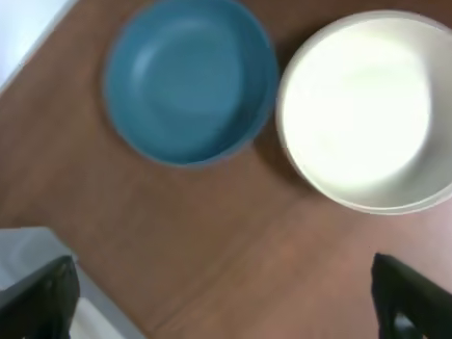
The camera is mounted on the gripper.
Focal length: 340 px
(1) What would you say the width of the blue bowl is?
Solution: 21.5 cm.
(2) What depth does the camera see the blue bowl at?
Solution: 43.6 cm.
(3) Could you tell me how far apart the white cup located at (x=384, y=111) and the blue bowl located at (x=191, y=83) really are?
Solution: 23.5 cm.
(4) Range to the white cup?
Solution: 38.7 cm.
